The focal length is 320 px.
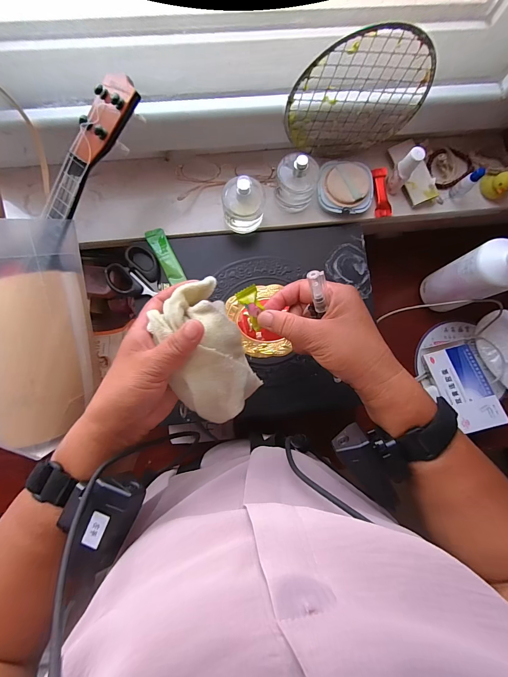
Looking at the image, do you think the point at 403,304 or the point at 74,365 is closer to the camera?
the point at 74,365

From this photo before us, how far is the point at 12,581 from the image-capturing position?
0.215 metres

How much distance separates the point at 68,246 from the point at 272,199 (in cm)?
25.5

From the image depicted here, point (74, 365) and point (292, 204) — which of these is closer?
point (74, 365)

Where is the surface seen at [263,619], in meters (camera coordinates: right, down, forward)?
(0.004, 0.121, 0.137)

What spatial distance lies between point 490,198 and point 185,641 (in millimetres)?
568

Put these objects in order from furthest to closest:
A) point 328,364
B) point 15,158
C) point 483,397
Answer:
point 483,397 → point 15,158 → point 328,364

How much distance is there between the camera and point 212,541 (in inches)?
8.01

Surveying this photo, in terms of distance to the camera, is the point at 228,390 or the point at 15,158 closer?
the point at 228,390

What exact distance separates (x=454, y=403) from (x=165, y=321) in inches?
18.09

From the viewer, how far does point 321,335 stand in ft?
0.859

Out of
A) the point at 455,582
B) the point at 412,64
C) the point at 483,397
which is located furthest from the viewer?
the point at 483,397

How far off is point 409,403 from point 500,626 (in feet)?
0.442

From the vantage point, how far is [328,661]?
0.404ft

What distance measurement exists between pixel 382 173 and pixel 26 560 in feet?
1.786

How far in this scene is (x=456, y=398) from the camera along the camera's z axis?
49.5 centimetres

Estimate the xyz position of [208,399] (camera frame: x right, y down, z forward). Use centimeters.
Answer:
(-4.0, 5.4, 28.3)

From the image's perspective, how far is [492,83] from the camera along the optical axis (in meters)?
0.384

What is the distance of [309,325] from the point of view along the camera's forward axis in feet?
0.869

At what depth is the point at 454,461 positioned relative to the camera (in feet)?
0.827

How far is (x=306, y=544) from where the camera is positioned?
178 mm

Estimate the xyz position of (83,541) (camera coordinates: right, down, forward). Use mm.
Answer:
(-119, 142, 223)

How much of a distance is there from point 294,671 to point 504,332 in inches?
22.26
